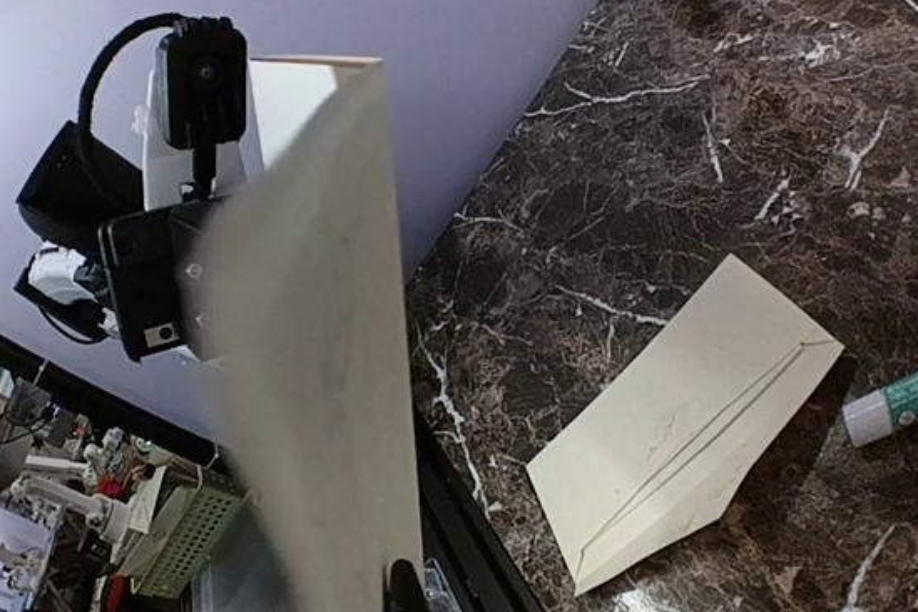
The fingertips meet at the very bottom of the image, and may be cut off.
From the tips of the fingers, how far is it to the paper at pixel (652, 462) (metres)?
~0.290 m
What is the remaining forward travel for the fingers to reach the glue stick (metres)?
~0.097 m
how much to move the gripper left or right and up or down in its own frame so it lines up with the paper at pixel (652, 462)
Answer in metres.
0.169 m to the right, then 0.148 m down
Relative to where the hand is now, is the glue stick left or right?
Right
